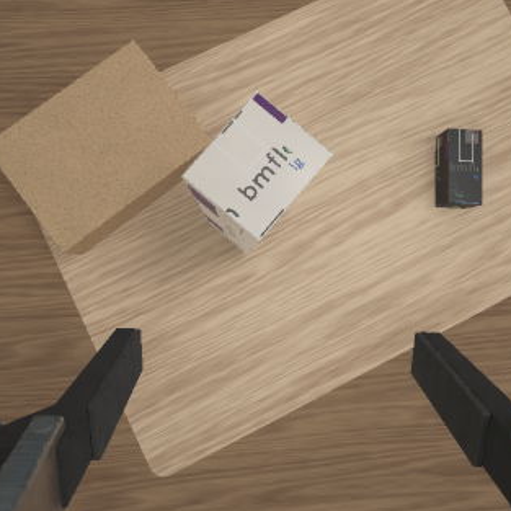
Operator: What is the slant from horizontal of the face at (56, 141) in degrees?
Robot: Roughly 0°
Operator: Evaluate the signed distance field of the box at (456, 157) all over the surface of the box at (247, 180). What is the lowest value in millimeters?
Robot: Roughly 180 millimeters
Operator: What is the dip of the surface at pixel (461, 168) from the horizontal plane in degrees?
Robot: Roughly 0°
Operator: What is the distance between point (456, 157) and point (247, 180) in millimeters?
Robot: Roughly 329 millimeters
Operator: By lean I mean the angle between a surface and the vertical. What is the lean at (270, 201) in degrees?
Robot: Roughly 90°
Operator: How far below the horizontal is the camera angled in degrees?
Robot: Roughly 87°
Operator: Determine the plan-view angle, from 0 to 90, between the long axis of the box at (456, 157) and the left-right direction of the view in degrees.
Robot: Roughly 87°
